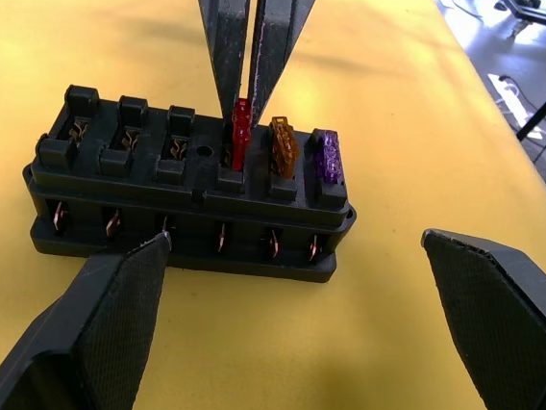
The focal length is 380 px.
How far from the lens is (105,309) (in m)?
0.06

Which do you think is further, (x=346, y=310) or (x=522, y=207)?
(x=522, y=207)

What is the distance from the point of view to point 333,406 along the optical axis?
0.322 ft

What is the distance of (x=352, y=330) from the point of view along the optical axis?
0.11 meters

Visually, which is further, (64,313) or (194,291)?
(194,291)

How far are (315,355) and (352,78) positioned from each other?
0.16 meters

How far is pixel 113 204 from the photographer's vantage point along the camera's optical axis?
0.10 meters

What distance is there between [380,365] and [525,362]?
50 mm

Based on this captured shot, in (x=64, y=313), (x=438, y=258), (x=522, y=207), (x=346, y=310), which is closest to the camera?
(x=64, y=313)

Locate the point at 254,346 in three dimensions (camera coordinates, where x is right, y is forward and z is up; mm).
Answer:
(-5, 105, -39)

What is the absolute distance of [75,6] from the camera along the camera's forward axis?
205mm

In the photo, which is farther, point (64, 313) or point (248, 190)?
point (248, 190)

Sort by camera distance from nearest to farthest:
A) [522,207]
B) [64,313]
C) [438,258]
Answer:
[64,313] → [438,258] → [522,207]

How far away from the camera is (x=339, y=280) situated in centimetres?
12.4

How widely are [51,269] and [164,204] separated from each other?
0.04 metres

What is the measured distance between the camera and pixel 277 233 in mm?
113

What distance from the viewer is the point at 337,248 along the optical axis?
0.13 m

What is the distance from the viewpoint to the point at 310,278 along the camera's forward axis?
121 mm

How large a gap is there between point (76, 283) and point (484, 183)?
0.555 feet

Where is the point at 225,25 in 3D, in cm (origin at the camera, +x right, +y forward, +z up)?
(-1.3, 10.2, 4.9)

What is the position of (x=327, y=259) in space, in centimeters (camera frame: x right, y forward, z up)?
(1.7, 12.1, -1.7)

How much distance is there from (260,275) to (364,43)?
18.4 centimetres

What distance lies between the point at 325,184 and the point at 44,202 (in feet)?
0.26
